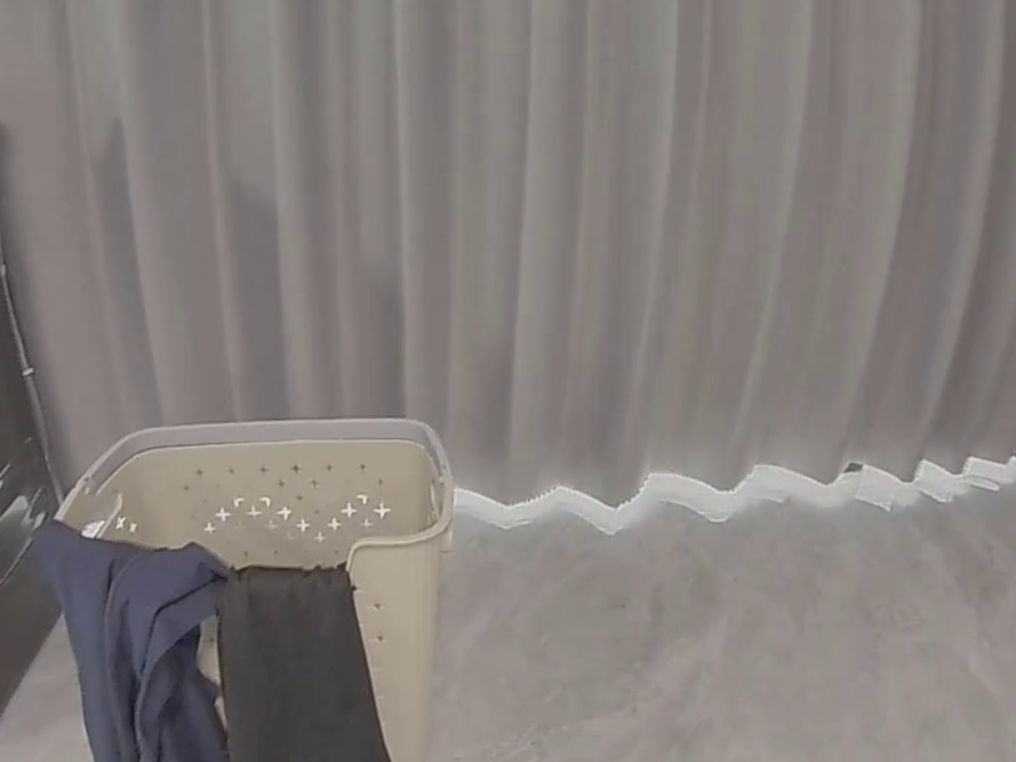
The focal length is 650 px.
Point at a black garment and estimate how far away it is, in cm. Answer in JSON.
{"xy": [298, 706], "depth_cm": 54.9}
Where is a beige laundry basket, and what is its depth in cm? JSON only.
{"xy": [352, 498], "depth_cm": 78.9}
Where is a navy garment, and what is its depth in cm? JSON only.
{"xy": [130, 660], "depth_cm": 52.6}
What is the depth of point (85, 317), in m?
1.037
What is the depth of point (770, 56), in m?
0.864
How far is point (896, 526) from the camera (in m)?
1.140
